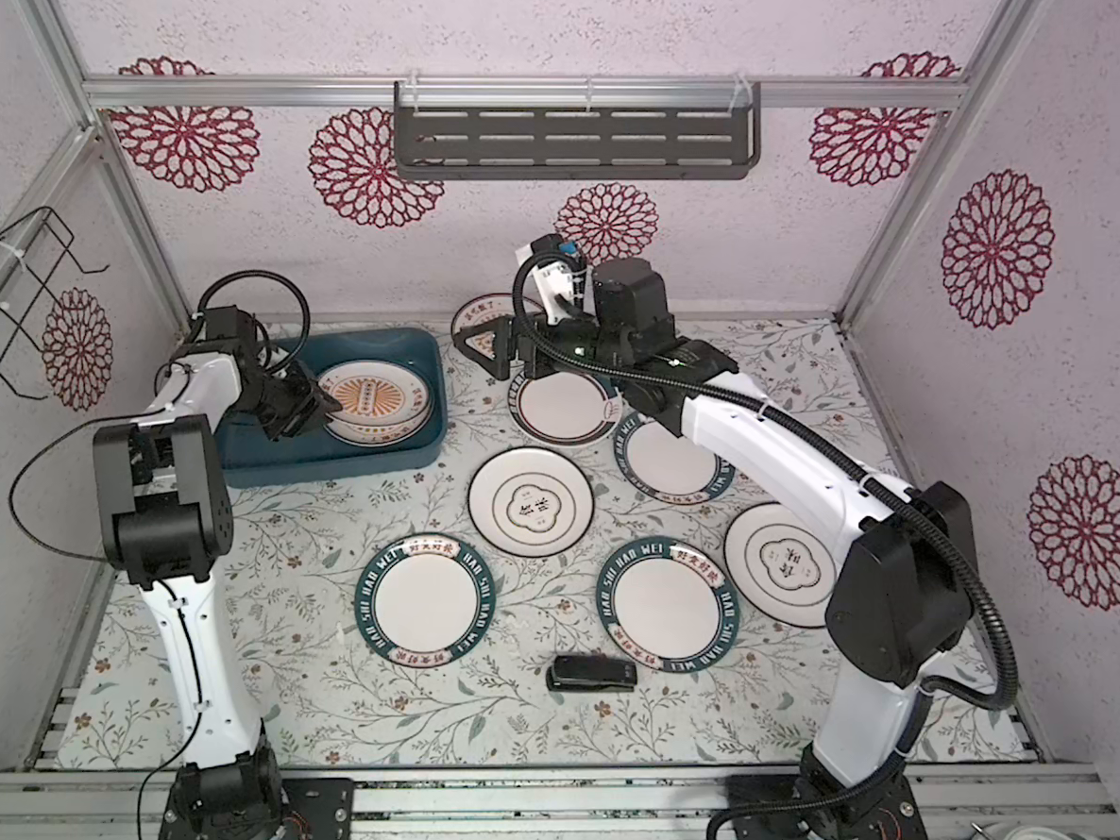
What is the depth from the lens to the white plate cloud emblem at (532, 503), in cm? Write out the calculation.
Actual span ≈ 18.6 cm
Edge pixels: (466, 503), (597, 503)
Apparent span = 597 - 466 = 131 px
Focal length ≈ 700 px
Depth = focal length × actual span / apparent span = 700 × 18.6 / 131 = 99.4 cm
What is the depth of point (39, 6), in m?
0.848
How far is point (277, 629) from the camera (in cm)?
89.2
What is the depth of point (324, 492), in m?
1.022
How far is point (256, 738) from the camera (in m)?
0.674
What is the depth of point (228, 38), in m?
0.911
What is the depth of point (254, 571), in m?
0.943
